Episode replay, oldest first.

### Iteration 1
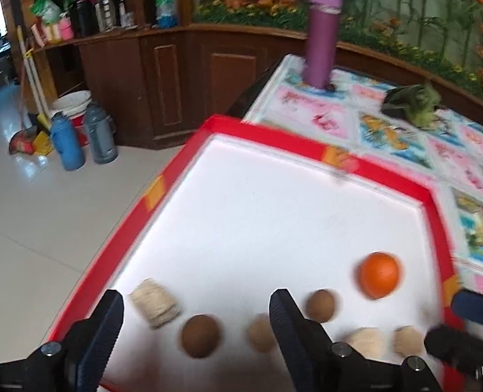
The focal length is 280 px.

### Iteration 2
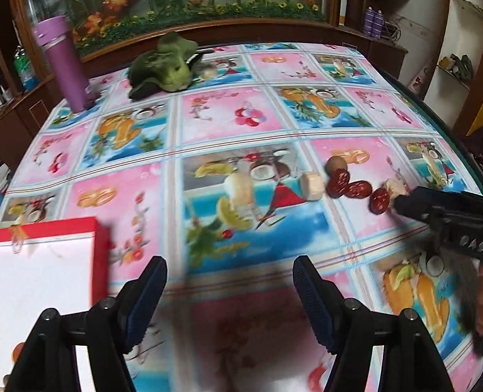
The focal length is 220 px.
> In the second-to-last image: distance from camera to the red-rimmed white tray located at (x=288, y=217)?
221 millimeters
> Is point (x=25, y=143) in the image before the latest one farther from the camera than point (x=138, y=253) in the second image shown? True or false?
True
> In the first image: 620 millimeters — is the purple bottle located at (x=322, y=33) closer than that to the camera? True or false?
True
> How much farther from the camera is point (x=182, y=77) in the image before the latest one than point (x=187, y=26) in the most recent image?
520 millimeters
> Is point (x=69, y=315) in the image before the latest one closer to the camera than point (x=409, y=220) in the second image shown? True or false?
True
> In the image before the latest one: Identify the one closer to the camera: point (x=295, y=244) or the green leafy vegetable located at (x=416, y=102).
Point (x=295, y=244)
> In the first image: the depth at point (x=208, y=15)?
1157 millimeters
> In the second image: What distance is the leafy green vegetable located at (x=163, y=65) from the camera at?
264 millimeters
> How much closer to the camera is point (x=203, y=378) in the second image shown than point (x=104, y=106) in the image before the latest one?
1292 millimeters
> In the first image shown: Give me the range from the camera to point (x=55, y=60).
1368 millimeters
